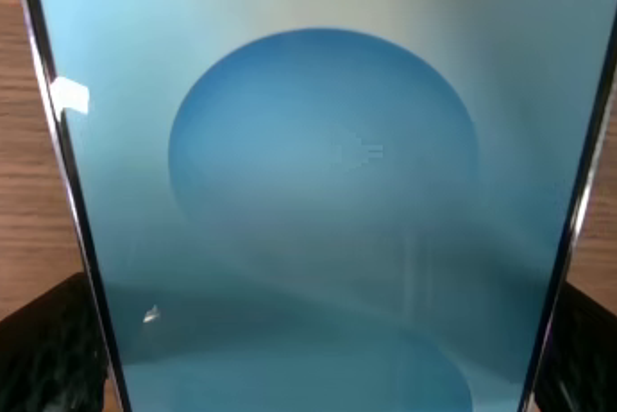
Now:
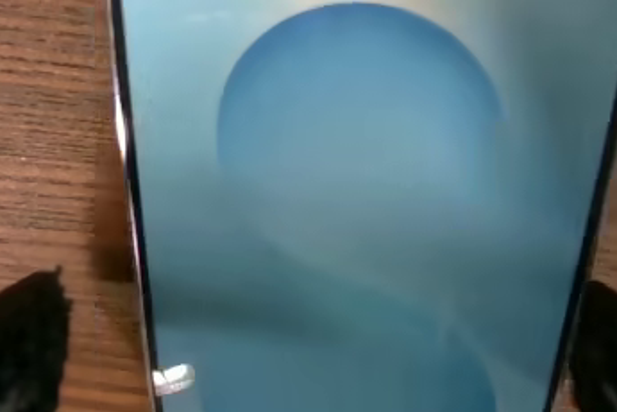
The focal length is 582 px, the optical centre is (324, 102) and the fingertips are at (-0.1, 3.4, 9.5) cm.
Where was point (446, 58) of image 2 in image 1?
[416, 79]
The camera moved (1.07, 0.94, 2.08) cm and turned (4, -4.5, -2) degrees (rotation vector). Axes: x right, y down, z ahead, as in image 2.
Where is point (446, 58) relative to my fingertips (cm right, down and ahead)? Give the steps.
In image 1: (416, 79)
Lens distortion: small
With the camera's turn undone = (416, 79) rotated by (-4, 4.5, 2) degrees = (464, 124)
Disparity in y = 124 − 58 = 66 px
Pixels from centre = 124 − 102 = 22 px
Depth = (focal length × move down − pixels from centre × move ahead) ÷ disparity = (582 × 0.94 − 22 × 2.08) ÷ 66 = (547.08 − 45.76) ÷ 66 = 501.32 ÷ 66 = 7.6 cm
Right of the camera = (x − centre x) × depth ÷ focal length = (446 − 324) × 7.6 ÷ 582 = 1.6 cm
Down from the camera = (y − centre y) × depth ÷ focal length = (58 − 102) × 7.6 ÷ 582 = -0.6 cm
From the fingertips = (right, down, depth) − fingertips = (1.6, -0.6, 7.6) − (-0.1, 3.4, 9.5) = (1.7, -4.0, -1.9) cm
Between the fingers? no
